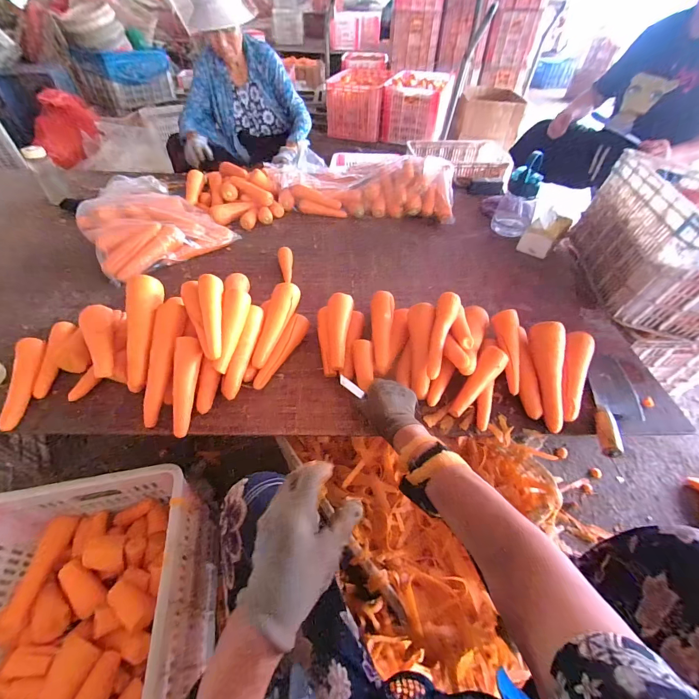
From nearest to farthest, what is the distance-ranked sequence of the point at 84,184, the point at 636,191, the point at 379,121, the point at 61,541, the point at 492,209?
the point at 61,541 < the point at 636,191 < the point at 492,209 < the point at 84,184 < the point at 379,121

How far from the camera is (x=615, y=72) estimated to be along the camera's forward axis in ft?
4.164

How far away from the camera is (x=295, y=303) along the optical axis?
0.688 meters

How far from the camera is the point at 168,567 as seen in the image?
1.667 feet

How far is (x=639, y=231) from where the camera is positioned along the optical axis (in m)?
0.799

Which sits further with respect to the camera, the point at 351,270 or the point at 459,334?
the point at 351,270

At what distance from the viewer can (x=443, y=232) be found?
40.89 inches

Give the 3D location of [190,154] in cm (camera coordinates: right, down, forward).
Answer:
(-57.3, -70.4, 117.3)

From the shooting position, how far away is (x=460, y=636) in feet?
1.497

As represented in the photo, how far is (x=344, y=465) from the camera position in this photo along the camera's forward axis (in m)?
0.644

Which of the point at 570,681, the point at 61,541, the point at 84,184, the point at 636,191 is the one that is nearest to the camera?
the point at 570,681

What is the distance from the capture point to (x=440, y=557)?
554mm

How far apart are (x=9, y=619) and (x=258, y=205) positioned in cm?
109.7

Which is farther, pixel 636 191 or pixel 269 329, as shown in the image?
pixel 636 191

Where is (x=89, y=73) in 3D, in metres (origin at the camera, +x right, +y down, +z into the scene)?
(-1.529, -1.623, 1.918)

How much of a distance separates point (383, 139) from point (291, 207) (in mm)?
1178

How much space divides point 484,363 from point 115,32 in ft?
9.169

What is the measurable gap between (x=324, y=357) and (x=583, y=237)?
0.931 metres

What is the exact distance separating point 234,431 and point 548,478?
573mm

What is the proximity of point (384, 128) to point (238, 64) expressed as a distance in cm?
91.8

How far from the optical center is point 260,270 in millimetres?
913

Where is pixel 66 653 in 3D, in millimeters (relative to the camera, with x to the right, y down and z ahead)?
(-437, 470, 503)

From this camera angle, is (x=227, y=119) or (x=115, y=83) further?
(x=115, y=83)
